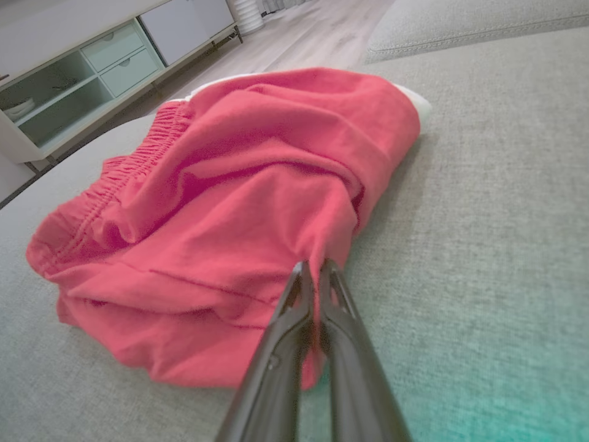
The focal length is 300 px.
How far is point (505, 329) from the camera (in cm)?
8.7
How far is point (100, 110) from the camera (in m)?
1.703
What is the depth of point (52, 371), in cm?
14.4
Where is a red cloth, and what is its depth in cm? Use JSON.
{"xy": [245, 189], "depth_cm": 10.5}
